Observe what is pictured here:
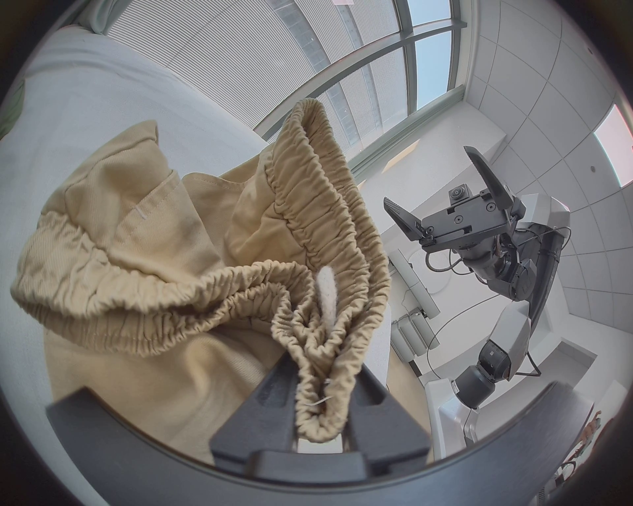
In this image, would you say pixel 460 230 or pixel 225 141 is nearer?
pixel 460 230

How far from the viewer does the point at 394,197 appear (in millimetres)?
1783

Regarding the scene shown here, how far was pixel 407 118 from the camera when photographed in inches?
59.54

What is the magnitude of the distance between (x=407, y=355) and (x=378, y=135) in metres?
2.758

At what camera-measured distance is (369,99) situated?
121.5 cm

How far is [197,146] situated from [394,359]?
2.420 metres

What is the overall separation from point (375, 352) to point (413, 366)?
2.433 m

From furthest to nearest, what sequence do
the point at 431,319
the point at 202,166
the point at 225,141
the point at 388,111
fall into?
the point at 431,319
the point at 388,111
the point at 225,141
the point at 202,166

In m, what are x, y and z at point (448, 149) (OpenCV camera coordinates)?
(1.572, -1.242, 1.509)

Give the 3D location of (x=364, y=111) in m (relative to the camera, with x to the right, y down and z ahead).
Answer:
(0.467, -1.374, 1.323)

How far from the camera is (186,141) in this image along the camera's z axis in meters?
0.250

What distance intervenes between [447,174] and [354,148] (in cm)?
110.2

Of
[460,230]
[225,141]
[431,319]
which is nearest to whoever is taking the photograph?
[460,230]

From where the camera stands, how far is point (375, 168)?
6.055 ft

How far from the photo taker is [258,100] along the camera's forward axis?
0.934 metres

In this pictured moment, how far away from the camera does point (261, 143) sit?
909mm

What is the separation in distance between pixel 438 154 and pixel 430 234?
2.206m

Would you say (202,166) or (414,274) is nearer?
(202,166)

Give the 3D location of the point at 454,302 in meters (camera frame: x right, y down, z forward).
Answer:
(1.813, 0.644, 1.807)

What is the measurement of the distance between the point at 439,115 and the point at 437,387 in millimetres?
2781

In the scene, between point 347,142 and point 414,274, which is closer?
point 347,142

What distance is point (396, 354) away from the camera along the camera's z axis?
1896mm

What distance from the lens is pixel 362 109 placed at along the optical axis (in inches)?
51.00
